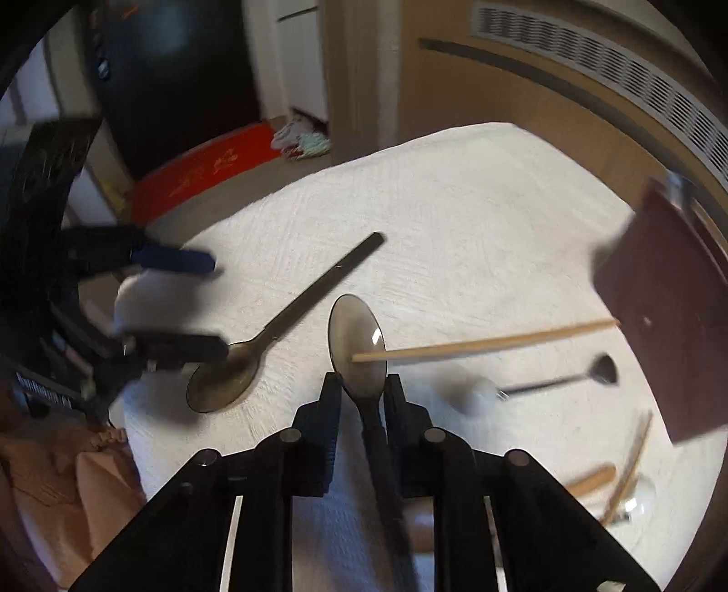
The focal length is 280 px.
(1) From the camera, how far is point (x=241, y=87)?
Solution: 125.7cm.
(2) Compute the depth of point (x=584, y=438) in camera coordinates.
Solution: 11.6cm.
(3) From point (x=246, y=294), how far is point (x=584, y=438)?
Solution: 23.8cm.
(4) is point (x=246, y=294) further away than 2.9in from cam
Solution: Yes.
